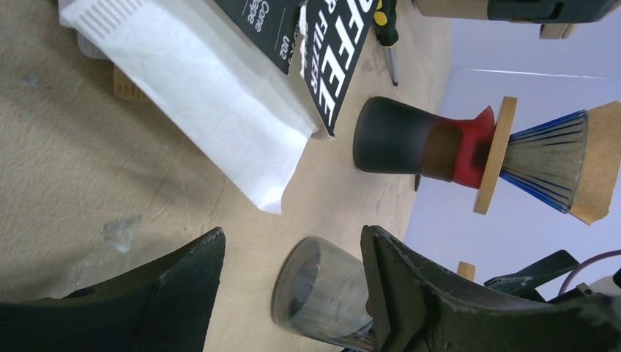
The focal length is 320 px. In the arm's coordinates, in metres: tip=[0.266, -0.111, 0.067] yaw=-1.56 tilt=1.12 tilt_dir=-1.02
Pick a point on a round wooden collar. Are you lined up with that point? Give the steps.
Round wooden collar: at (510, 102)
Where the gripper would land if lowered vertically: (208, 203)
Error right in the picture ≈ 0.227 m
Error up in the picture ≈ 0.043 m
Picture right, in the arm's axes = (cos(yaw), sin(yaw)) = (cos(-1.56), sin(-1.56)) = (0.011, -1.000)
Picture up, in the arm's axes = (-sin(yaw), cos(yaw)) = (1.000, 0.011)
Move = error right · picture right + error up · picture up = 0.227 · (0.011, -1.000) + 0.043 · (1.000, 0.011) = (0.045, -0.227) m
New position = tip + move = (0.266, -0.111) + (0.045, -0.227) = (0.311, -0.338) m
Distance to move = √(0.045² + (-0.227)²) = 0.231 m
Lined up (within 0.02 m)? 0.231 ≥ 0.02, so no
